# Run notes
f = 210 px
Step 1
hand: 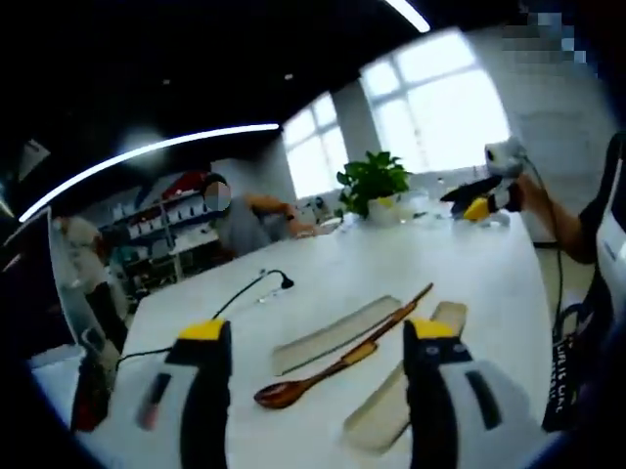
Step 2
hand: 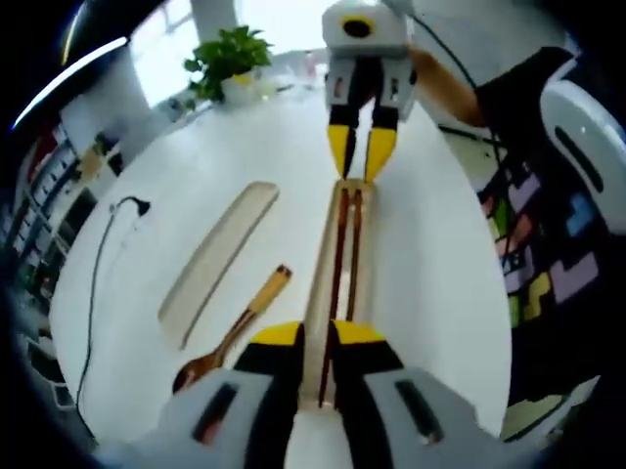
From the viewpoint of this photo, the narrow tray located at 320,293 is 0.6 ft away.
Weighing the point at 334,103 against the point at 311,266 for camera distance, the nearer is the point at 334,103.
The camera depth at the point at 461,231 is 0.6 ft.
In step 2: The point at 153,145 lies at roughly 2.1 ft from the camera.
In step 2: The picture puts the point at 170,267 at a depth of 0.7 ft.
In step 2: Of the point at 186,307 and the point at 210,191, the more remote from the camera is the point at 210,191.
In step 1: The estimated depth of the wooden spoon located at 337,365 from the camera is 0.7 ft.
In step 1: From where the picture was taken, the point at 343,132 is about 9.4 ft away.
